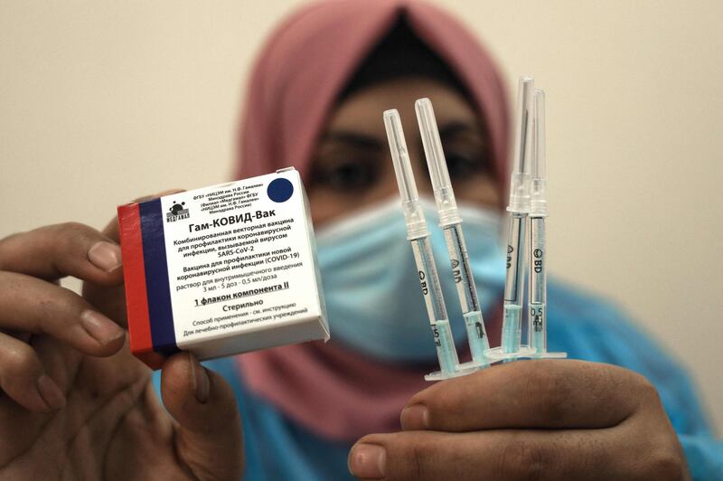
How wide do my fingers need to spread to hold the vaccine box at (221, 269)?
[A] 0.01 metres
[B] 0.02 metres
[C] 0.06 metres
[D] 0.03 metres
[C] 0.06 metres
How much length does the clear plastic needle cover at (521, 149) have?
[A] 0.07 metres
[B] 0.04 metres
[C] 0.03 metres
[B] 0.04 metres
